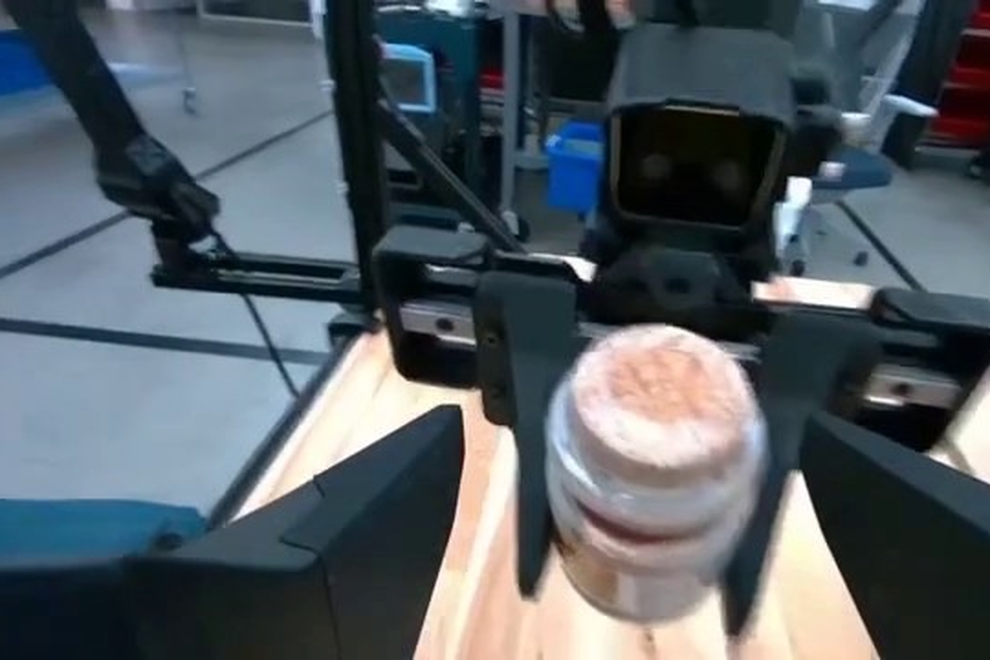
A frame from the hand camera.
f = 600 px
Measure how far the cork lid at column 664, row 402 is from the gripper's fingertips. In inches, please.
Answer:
0.5
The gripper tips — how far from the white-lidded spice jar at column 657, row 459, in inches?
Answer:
0.7
